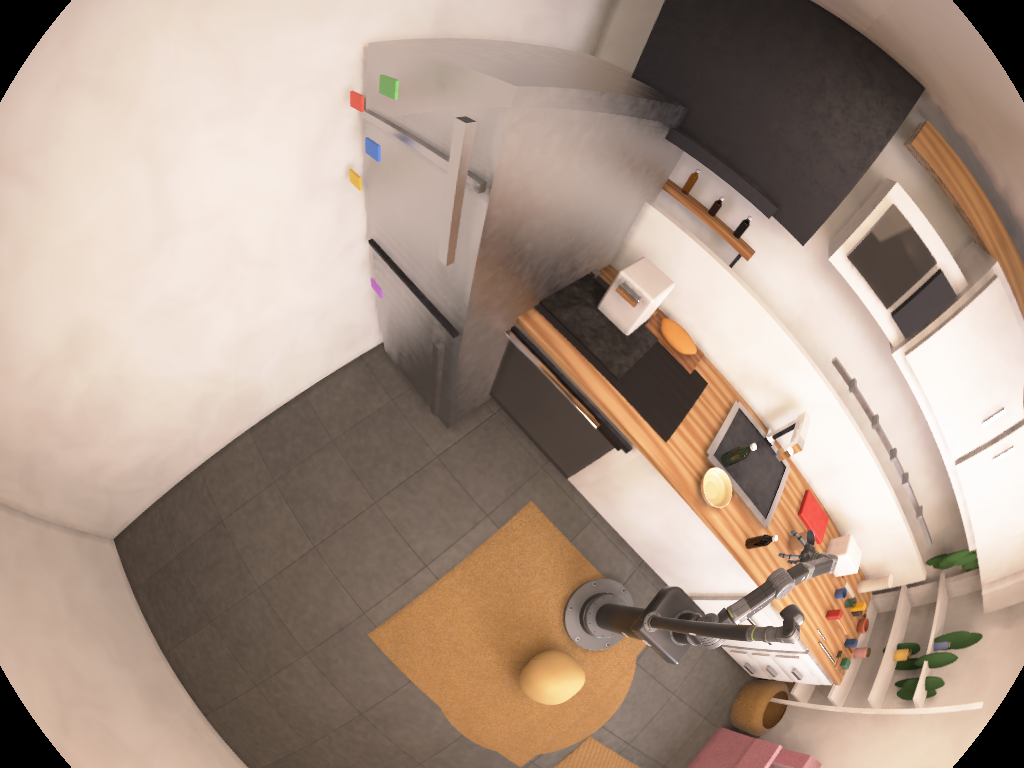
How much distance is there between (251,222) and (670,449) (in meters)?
2.022

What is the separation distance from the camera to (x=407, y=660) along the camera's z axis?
1487mm

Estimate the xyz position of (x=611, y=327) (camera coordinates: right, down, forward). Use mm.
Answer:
(490, -278, 1673)

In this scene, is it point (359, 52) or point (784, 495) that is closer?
point (359, 52)

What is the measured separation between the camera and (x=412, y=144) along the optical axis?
861 mm

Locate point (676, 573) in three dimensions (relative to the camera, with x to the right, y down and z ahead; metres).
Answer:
(1.013, 1.166, 1.789)

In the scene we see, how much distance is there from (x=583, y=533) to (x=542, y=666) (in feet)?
2.928

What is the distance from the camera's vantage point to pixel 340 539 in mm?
1743

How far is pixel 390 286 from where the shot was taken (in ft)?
5.414

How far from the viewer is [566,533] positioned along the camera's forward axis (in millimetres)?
2060

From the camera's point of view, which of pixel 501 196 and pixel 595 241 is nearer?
pixel 501 196

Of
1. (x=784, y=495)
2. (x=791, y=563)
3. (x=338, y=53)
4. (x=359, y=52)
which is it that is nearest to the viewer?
(x=338, y=53)

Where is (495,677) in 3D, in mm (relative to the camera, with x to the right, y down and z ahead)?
(-95, 1690, 1534)

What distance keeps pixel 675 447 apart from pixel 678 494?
219 millimetres

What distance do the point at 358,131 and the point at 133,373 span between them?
4.790ft

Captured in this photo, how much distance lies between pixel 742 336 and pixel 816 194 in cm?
85.1

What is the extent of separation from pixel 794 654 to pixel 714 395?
176.9 cm

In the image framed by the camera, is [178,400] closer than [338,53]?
No

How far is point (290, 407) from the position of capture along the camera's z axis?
6.650 ft

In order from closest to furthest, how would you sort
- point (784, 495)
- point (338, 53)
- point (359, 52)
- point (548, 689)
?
point (338, 53), point (359, 52), point (548, 689), point (784, 495)

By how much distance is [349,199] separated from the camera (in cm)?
131.6

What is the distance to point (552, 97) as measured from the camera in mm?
632

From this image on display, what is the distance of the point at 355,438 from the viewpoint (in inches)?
80.70
